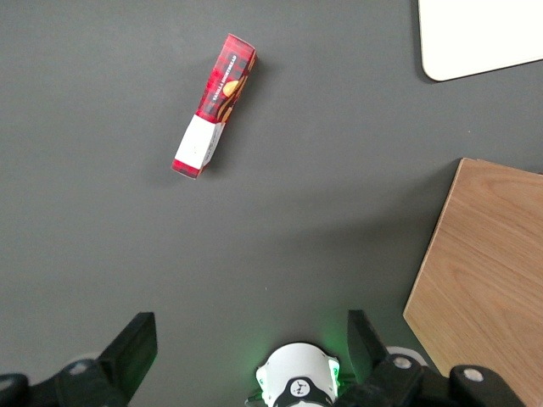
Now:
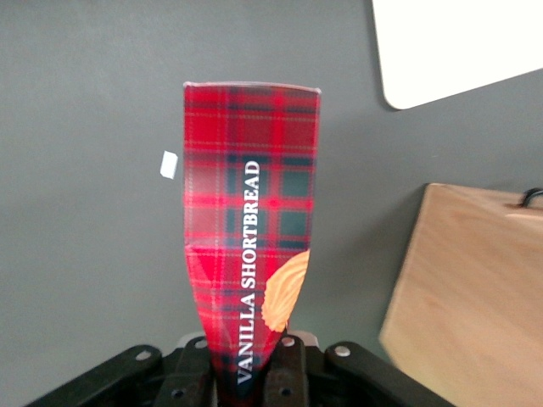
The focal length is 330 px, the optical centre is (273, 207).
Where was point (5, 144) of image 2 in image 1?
[91, 84]
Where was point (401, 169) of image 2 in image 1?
[434, 140]
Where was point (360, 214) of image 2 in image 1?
[391, 181]
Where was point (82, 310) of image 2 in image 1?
[130, 243]
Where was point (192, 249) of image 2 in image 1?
moved
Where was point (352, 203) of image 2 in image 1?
[384, 170]
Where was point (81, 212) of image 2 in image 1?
[141, 150]
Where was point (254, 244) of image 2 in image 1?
moved
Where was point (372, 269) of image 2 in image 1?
[399, 239]
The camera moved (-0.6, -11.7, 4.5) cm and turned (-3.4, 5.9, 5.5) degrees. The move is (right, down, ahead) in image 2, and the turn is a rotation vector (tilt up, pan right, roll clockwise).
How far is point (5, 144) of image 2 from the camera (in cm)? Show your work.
Same point in image 1: (91, 84)
Lens distortion: small
Without the rotation = (91, 84) rotated by (3.4, -5.9, -5.5) degrees = (25, 73)
Parallax in y = 73 − 144 = -71 px
Pixels from centre = 73 − 207 = -134 px
Depth = (focal length × move down − pixels from centre × move ahead) ÷ parallax = (330 × (-11.7) − (-134) × 4.5) ÷ (-71) = (-3861 − (-603)) ÷ (-71) = -3258 ÷ (-71) = 45.9 cm
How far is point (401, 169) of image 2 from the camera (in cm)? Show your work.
Same point in image 1: (434, 140)
Lens distortion: small
Without the rotation = (434, 140) rotated by (3.4, -5.9, -5.5) degrees = (388, 109)
Parallax in y = 109 − 169 = -60 px
Pixels from centre = 109 − 207 = -98 px
Depth = (focal length × move down − pixels from centre × move ahead) ÷ parallax = (330 × (-11.7) − (-98) × 4.5) ÷ (-60) = (-3861 − (-441)) ÷ (-60) = -3420 ÷ (-60) = 57.0 cm
